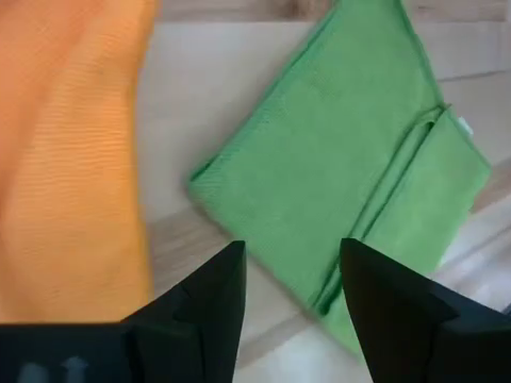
[request] To drag the yellow towel at (30, 240) away from the centre of the photo, which way should it be pulled, right or left?
[reply] left
[request] Taking x to grow rightward, would the offset dx = x_object - x_centre for the green towel at (349, 161) be negative or positive?
[reply] positive
